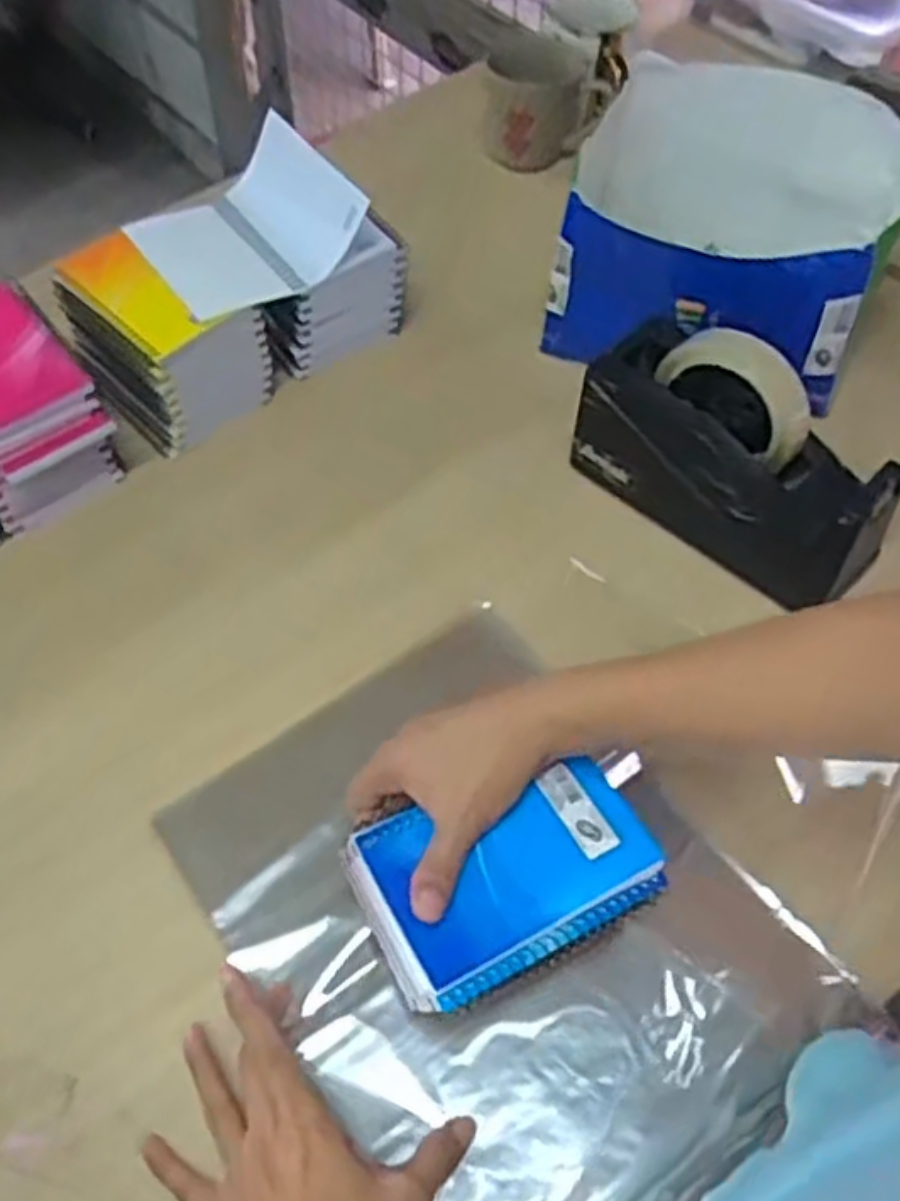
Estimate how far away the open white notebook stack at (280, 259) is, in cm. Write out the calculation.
Edge pixels: (257, 139), (402, 324)
Real size ≈ 17.5 cm
Apparent size = √((402 - 257)² + (324 - 139)²) = 235 px
Focal length ≈ 1010 px
Depth = focal length × real size / apparent size = 1010 × 17.5 / 235 = 75.2 cm
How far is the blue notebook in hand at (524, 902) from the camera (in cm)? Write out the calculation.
Edge pixels: (375, 938), (634, 810)
Real size ≈ 14.1 cm
Apparent size = √((634 - 375)² + (938 - 810)²) = 289 px
Depth = focal length × real size / apparent size = 1010 × 14.1 / 289 = 49.3 cm
